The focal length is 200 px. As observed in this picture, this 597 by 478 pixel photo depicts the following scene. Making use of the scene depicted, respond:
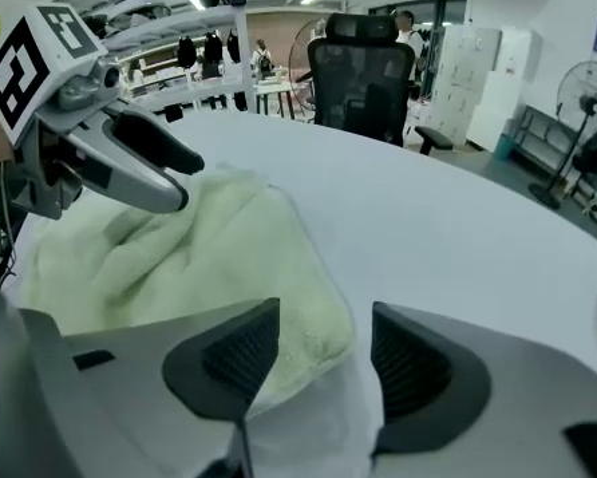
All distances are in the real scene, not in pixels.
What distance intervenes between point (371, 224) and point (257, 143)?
258 mm

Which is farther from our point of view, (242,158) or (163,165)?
(242,158)

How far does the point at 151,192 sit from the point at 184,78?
5.976 m

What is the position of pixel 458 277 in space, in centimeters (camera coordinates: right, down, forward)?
(13.0, 3.7, 13.7)

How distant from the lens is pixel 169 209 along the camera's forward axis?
0.136 meters

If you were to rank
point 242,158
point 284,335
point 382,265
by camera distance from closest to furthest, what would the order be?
point 284,335, point 382,265, point 242,158

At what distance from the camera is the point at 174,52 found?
3.267 meters

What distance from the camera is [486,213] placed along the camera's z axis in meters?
0.176

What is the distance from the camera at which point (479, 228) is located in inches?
6.47

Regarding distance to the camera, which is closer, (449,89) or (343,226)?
(343,226)

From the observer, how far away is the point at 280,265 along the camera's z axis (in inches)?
6.29

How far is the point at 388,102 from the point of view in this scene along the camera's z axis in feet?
2.431

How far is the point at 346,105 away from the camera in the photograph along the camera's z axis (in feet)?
2.655

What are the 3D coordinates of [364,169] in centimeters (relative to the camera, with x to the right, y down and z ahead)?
(9.0, -9.4, 25.2)

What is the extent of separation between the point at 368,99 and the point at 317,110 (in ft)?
0.830

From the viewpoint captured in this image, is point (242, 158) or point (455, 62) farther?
point (455, 62)

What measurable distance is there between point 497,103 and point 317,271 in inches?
115.68

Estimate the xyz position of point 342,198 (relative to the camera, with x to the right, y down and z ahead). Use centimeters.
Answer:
(4.8, -4.4, 21.5)

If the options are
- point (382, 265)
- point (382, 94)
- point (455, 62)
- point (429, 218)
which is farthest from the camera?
point (455, 62)

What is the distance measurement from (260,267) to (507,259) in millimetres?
230

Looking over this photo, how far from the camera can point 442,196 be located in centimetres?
20.3

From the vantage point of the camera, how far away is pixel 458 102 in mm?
1784

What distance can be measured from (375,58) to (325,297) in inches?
41.39
